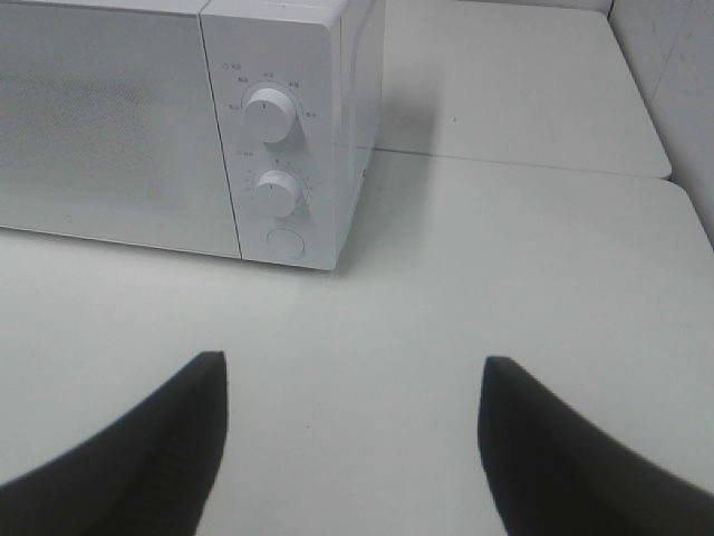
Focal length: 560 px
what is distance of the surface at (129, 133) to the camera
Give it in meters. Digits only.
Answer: 0.296
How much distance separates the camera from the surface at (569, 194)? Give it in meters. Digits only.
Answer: 0.408
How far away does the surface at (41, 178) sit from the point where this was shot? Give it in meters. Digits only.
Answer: 0.331
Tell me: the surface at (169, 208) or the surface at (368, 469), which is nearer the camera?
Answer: surface at (368, 469)
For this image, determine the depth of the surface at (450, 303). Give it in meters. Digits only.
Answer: 0.341
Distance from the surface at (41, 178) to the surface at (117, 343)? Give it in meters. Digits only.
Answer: 0.108
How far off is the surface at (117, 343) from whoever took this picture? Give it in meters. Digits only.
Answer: 0.317
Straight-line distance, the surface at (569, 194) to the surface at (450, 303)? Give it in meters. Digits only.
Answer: 0.139
